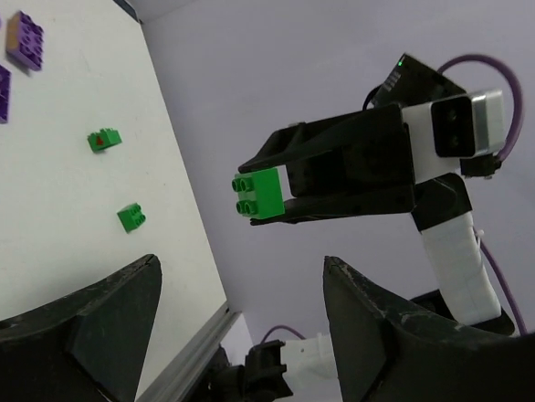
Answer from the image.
If the green brick near (105,139) were shoved to the right across the picture, would it head toward the middle or the edge?
the middle
Which side of the image centre is crowded by the green brick near (105,139), left or right?
left
Assuming identical actual sizes, which would cover more pixels: the green brick near (105,139) or the green lego near (257,187)?
the green lego
To stretch a string straight from the camera to one object, which needs the shorter string, the green lego near (257,187) or the green brick near (105,139)?
the green lego
